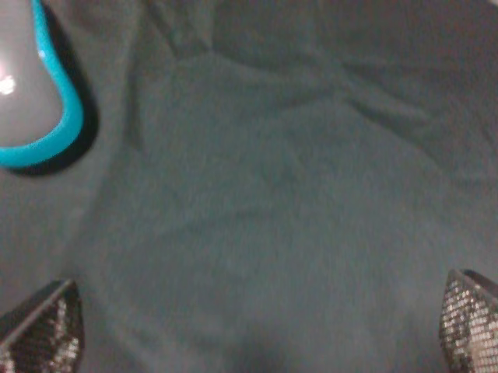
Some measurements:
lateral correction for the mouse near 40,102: 10cm left
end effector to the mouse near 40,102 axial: 11cm
